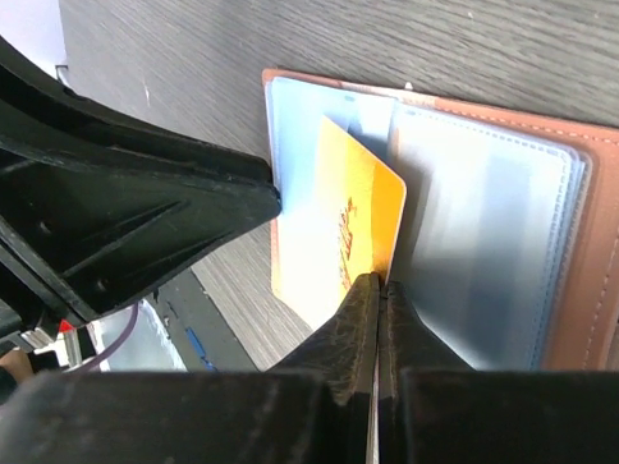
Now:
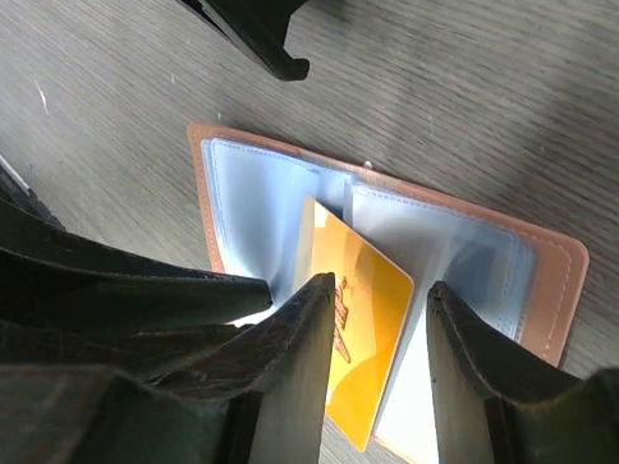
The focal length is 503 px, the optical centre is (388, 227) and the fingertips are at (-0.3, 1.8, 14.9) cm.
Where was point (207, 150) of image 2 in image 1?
[269, 93]
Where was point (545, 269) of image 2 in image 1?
[603, 180]
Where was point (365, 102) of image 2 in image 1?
[405, 15]
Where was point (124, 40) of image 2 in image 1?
[205, 15]
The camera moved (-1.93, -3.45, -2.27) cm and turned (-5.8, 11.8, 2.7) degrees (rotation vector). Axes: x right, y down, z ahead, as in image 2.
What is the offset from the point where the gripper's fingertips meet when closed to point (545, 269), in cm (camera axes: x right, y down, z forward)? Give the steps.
Match in image 1: (603, 180)
Lens distortion: small
With the camera's turn undone = (603, 180) rotated by (5.8, -11.8, -2.7) degrees = (488, 125)
Disparity in y = 125 − 269 = -144 px
Pixels from centre = 125 − 227 = -102 px
Depth = (focal length × move down − pixels from centre × move ahead) / disparity = (503 × (-3.45) − (-102) × (-2.27)) / (-144) = (-1735.35 − 231.54) / (-144) = -1966.89 / (-144) = 13.7 cm
Right of the camera = (x − centre x) × depth / focal length = (545 − 388) × 13.7 / 503 = 4.3 cm
Down from the camera = (y − centre y) × depth / focal length = (269 − 227) × 13.7 / 503 = 1.1 cm
From the fingertips = (right, down, depth) − fingertips = (4.3, 1.1, 13.7) − (-0.3, 1.8, 14.9) = (4.6, -0.7, -1.2) cm
Between the fingers? maybe
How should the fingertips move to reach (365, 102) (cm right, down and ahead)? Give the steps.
Match in image 1: (405, 15)
Lens distortion: small
With the camera's turn undone = (405, 15) rotated by (5.8, -11.8, -2.7) degrees = (287, -50)
Disparity in y = -50 − 102 = -152 px
Pixels from centre = -50 − 227 = -277 px
Depth = (focal length × move down − pixels from centre × move ahead) / disparity = (503 × (-3.45) − (-277) × (-2.27)) / (-152) = (-1735.35 − 628.79) / (-152) = -2364.14 / (-152) = 15.6 cm
Right of the camera = (x − centre x) × depth / focal length = (365 − 388) × 15.6 / 503 = -0.7 cm
Down from the camera = (y − centre y) × depth / focal length = (102 − 227) × 15.6 / 503 = -3.9 cm
From the fingertips = (right, down, depth) − fingertips = (-0.7, -3.9, 15.6) − (-0.3, 1.8, 14.9) = (-0.4, -5.7, 0.7) cm
Between the fingers? no
